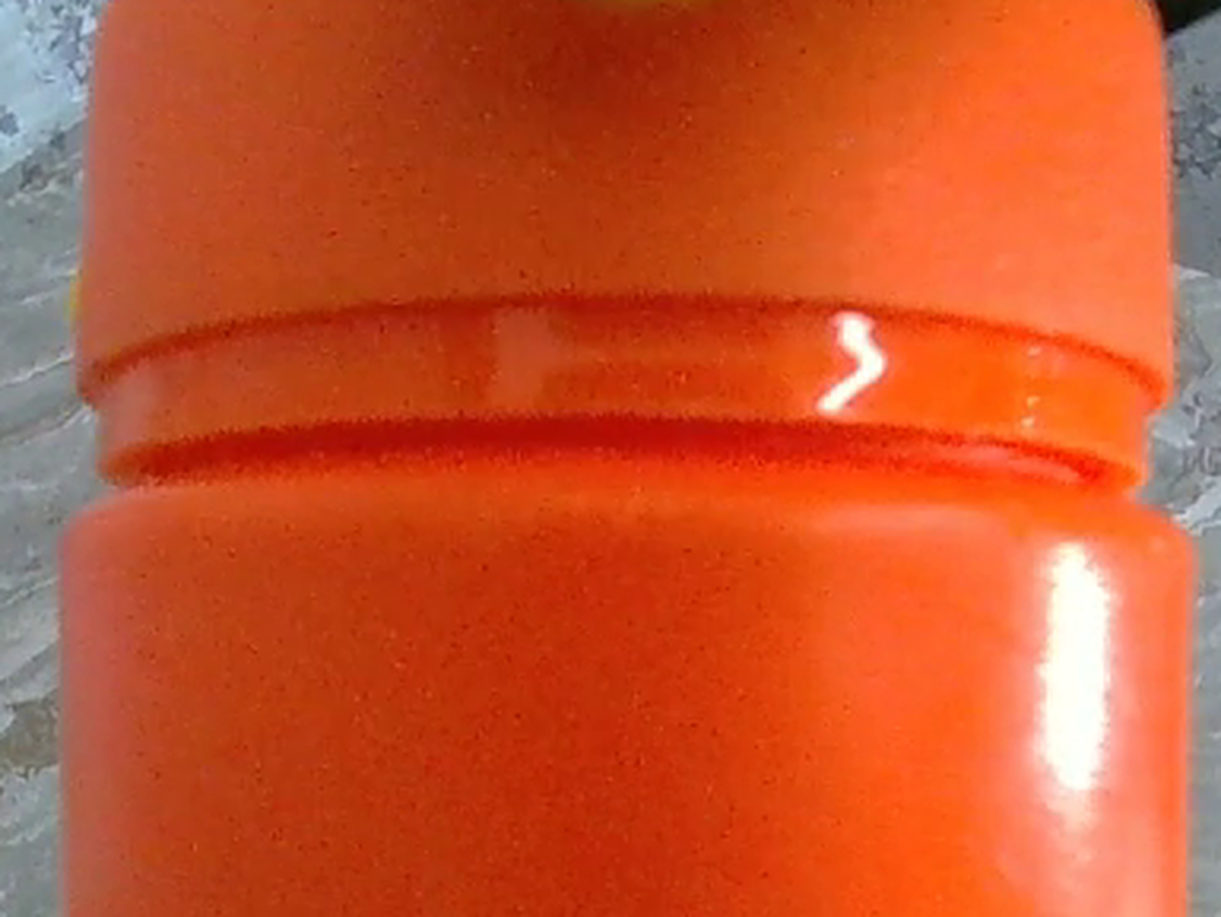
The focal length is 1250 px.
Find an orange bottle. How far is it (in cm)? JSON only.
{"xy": [629, 598], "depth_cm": 4.6}
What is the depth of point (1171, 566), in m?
0.06
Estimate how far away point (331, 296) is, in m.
0.05
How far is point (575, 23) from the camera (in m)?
0.05
